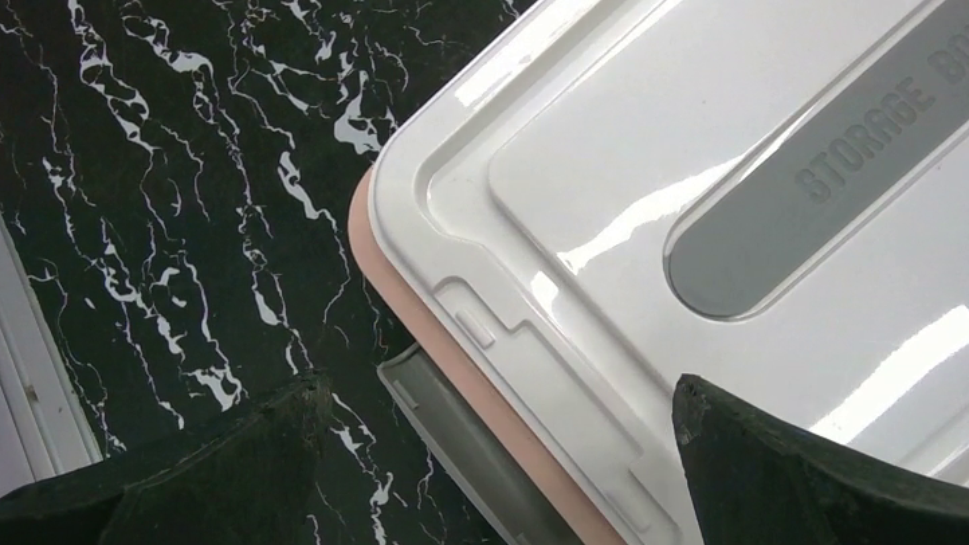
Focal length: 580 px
**how much left or right till im lined up with the lid at (734, 187)
[centimetres] Positive means left.**
-7.4

**Along the line the hand is pointing, how far ahead of the fingertips does the lid at (734, 187) lie (centimetres)?**
6.7

**Report the depth value at the grey latch at (497, 486). [centimetres]**
20.1

